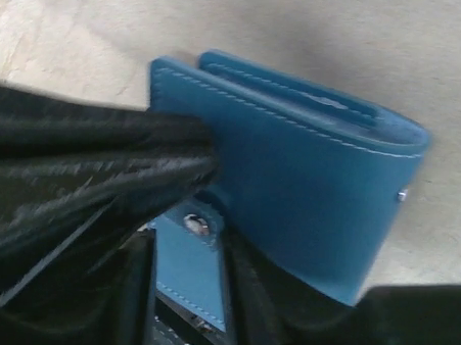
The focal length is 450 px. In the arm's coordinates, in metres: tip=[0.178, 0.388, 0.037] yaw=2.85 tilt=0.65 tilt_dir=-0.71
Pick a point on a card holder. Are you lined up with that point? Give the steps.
Card holder: pixel (321, 153)
Spot straight below the gripper: (193, 244)
Offset right in the image ≈ 0.035 m
Offset up in the image ≈ 0.043 m
Image right, in the arm's axes = (cos(yaw), sin(yaw)) = (cos(2.85), sin(2.85)) = (-0.958, 0.287)
Image up, in the arm's axes = (-sin(yaw), cos(yaw)) = (-0.287, -0.958)
Move = offset right × image right + offset up × image up = 0.035 × (-0.958, 0.287) + 0.043 × (-0.287, -0.958) = (-0.046, -0.031) m
Target = tip + move = (0.178, 0.388) + (-0.046, -0.031) = (0.132, 0.357) m
Distance to move = √((-0.046)² + (-0.031)²) = 0.055 m
Lined up (within 0.02 m)? 0.055 ≥ 0.02, so no
